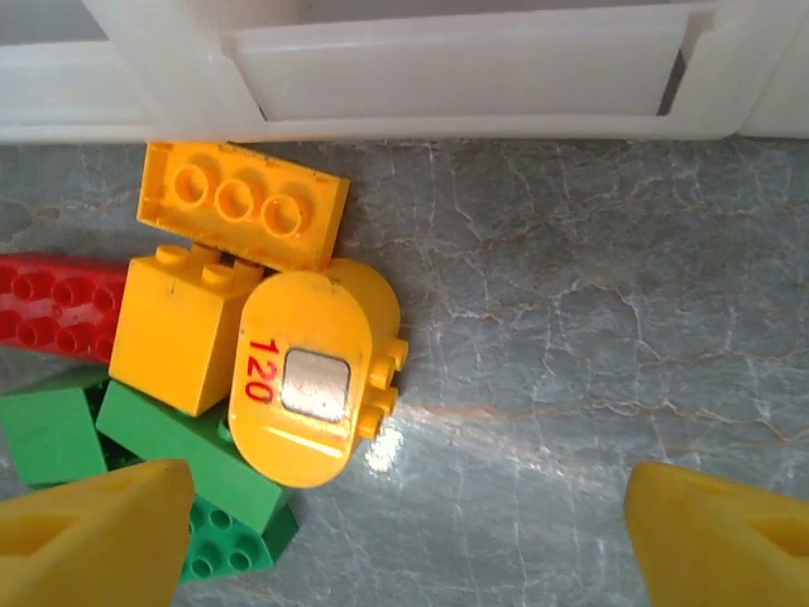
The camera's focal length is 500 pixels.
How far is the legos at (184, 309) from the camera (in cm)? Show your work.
Physical span ≈ 4.7 cm
Opposite edges: (158, 398), (203, 250)
Span in the image = √((203 - 158)² + (398 - 250)²) = 155 px
Distance = focal length × physical span / span in the image = 500 × 4.7 / 155 = 15.2 cm
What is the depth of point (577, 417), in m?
0.151
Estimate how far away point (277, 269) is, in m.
0.160
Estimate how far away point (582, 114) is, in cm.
10.3
